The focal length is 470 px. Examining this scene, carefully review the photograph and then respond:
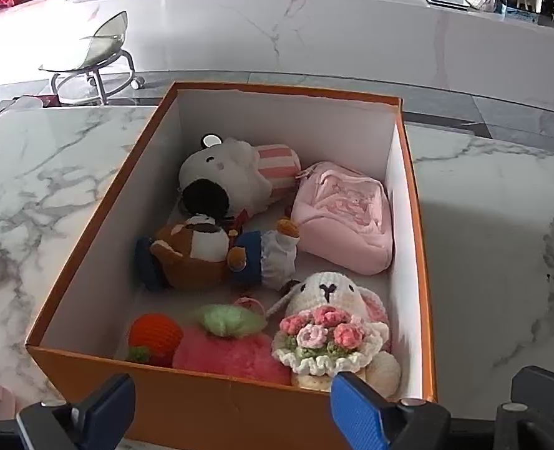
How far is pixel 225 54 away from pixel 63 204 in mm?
1223

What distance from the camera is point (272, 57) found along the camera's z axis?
5.075 ft

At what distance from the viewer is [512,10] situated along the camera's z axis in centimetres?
137.5

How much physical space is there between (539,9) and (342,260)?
1.579 metres

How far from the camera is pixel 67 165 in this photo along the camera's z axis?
52.6 centimetres

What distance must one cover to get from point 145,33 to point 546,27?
1434 millimetres

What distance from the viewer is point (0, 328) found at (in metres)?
0.354

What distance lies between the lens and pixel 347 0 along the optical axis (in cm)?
137.4

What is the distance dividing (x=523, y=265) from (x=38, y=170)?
56.2 centimetres

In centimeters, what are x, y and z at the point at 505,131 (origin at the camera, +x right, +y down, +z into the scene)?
(75.0, -32.0, 138.1)

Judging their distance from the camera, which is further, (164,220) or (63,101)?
(63,101)

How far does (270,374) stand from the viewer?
264mm

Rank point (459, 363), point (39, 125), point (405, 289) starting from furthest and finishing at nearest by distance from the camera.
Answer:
point (39, 125) → point (459, 363) → point (405, 289)

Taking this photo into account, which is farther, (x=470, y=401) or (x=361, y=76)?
(x=361, y=76)

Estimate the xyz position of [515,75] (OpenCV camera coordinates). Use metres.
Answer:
(0.856, -0.551, 1.455)

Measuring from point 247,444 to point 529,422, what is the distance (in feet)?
0.703

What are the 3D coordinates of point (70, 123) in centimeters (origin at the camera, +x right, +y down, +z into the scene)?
(-28.7, -15.0, 60.3)

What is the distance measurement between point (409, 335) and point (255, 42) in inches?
56.30

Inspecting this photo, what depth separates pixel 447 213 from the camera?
470 millimetres

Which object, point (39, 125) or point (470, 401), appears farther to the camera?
point (39, 125)

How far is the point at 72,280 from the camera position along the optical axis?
0.262 m

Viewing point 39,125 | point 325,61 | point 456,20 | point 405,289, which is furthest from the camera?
point 325,61

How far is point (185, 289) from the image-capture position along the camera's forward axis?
380 millimetres
